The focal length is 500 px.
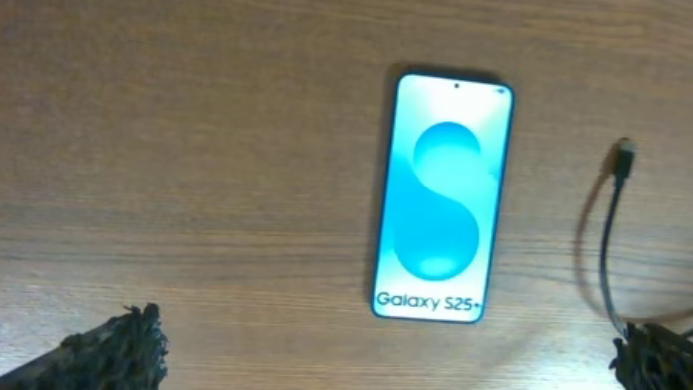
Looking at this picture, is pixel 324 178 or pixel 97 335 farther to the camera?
pixel 324 178

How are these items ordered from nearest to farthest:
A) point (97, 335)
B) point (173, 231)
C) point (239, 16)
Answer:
point (97, 335), point (239, 16), point (173, 231)

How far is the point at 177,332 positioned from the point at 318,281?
0.095 meters

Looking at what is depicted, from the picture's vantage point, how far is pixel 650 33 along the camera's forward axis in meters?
0.306

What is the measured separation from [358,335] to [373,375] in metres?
0.031

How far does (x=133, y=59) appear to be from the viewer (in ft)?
1.011

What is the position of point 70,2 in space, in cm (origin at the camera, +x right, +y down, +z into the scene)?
(-16.0, -11.2, 30.3)

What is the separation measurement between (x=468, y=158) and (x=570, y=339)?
0.152 meters

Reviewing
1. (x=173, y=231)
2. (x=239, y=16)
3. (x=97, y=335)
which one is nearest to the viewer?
(x=97, y=335)

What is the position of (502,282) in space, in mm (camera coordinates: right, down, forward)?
(107, 60, 334)

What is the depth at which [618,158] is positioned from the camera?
1.045ft

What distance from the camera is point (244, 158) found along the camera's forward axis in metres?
0.318

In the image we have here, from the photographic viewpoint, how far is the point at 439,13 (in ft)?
0.997

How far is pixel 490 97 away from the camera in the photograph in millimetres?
303

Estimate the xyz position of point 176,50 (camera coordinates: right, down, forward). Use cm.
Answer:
(-10.1, -8.7, 30.7)

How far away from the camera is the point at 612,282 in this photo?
33.5 centimetres

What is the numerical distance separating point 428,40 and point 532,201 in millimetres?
126

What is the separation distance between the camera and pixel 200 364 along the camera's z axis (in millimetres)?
341

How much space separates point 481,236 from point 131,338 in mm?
260

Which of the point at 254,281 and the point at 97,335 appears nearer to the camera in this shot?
the point at 97,335

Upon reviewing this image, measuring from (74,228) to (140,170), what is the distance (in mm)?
54

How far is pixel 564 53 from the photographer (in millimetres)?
308
